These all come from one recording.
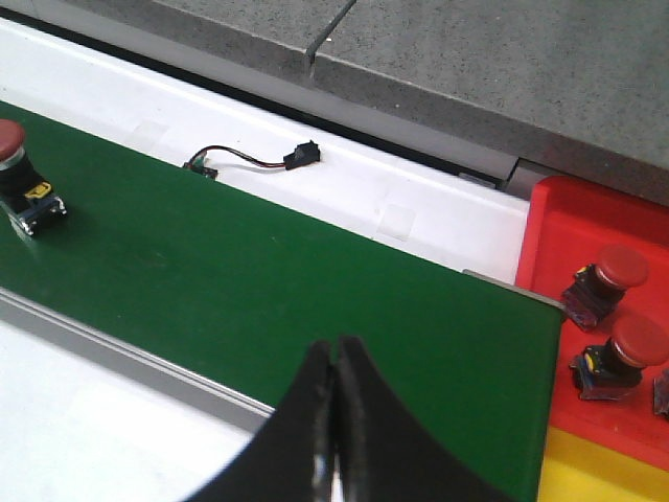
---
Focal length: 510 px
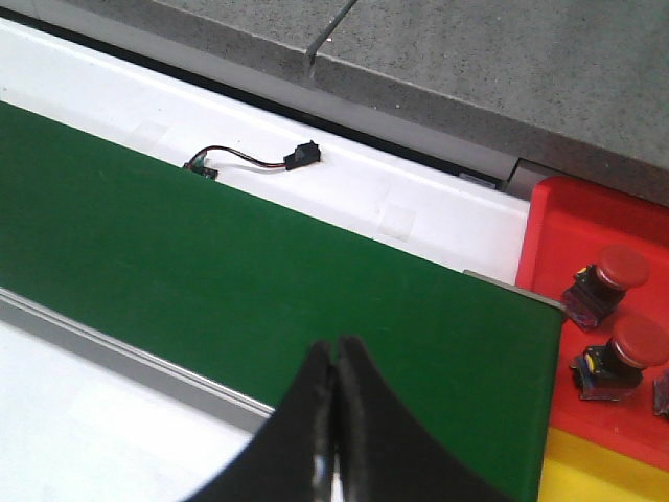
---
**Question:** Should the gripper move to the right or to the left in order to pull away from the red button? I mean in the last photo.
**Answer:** Left

